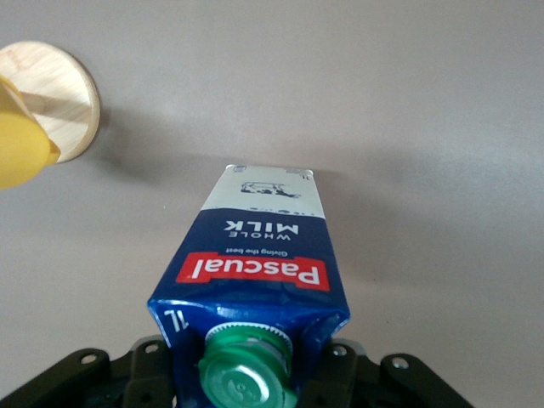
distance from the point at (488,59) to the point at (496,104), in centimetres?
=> 4.8
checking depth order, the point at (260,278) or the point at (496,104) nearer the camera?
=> point at (260,278)
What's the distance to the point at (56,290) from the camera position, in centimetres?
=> 41.8
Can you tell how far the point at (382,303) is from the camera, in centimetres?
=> 40.3
